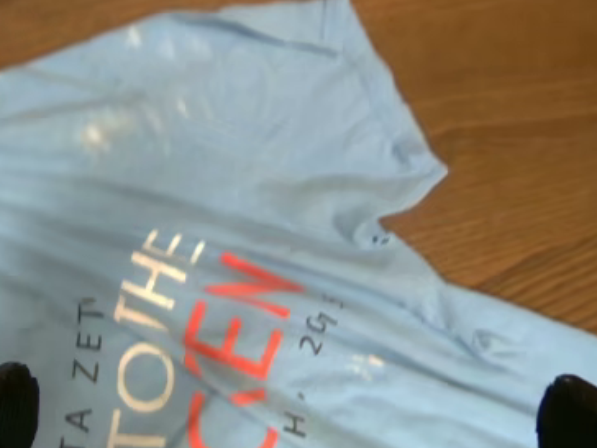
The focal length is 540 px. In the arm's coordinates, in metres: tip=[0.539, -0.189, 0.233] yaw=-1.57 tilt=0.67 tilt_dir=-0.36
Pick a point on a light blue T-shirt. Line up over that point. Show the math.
Light blue T-shirt: pixel (120, 235)
Spot straight below the gripper: (182, 323)
Offset right in the image ≈ -0.038 m
Offset up in the image ≈ 0.050 m
Image right, in the arm's axes = (cos(yaw), sin(yaw)) = (cos(-1.57), sin(-1.57)) = (0.001, -1.000)
Image up, in the arm's axes = (-sin(yaw), cos(yaw)) = (1.000, 0.001)
Move = offset right × image right + offset up × image up = -0.038 × (0.001, -1.000) + 0.050 × (1.000, 0.001) = (0.050, 0.038) m
Target = tip + move = (0.539, -0.189) + (0.050, 0.038) = (0.589, -0.151) m
Length of the move = √(0.050² + 0.038²) = 0.063 m
Lined up before the move (within 0.02 m)? 0.063 ≥ 0.02, so no
